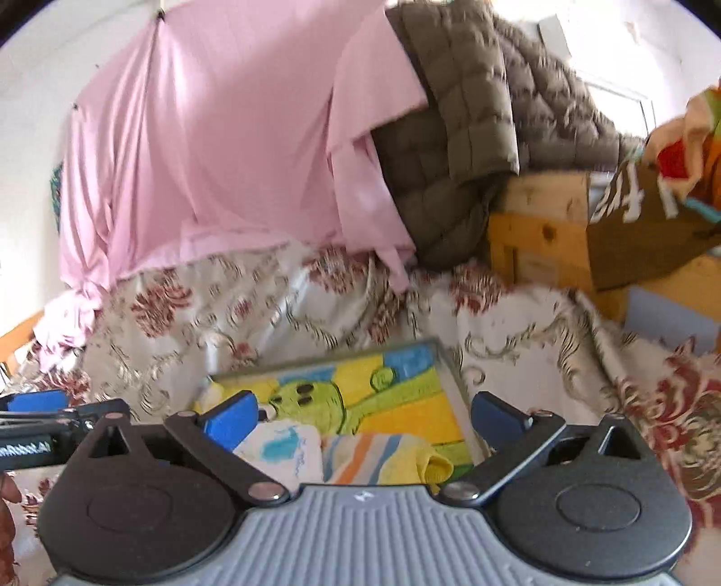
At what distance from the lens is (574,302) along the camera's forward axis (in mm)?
329

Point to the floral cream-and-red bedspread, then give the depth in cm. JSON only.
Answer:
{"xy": [225, 316], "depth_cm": 56.1}

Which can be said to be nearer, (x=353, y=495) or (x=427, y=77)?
(x=353, y=495)

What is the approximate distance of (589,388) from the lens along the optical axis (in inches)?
8.88

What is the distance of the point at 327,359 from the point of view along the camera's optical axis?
0.48 m

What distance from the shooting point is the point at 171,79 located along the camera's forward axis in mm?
735

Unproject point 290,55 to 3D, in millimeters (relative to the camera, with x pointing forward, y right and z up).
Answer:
(796, -234, 805)

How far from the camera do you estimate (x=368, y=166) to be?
651mm

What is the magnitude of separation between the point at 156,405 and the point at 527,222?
662 millimetres

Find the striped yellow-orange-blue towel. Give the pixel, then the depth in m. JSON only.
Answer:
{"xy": [388, 460], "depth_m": 0.258}

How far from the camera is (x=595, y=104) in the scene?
0.54 metres

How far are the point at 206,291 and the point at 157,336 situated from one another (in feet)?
0.44

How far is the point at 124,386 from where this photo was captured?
451 millimetres

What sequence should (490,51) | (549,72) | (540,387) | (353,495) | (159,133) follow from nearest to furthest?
(353,495), (540,387), (490,51), (549,72), (159,133)

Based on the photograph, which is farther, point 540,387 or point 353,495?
point 540,387

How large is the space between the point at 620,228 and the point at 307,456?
40.8cm

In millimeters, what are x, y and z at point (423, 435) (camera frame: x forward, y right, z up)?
(341, 62, -131)

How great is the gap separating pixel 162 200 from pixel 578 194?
40.10 inches

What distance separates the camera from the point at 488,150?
452mm
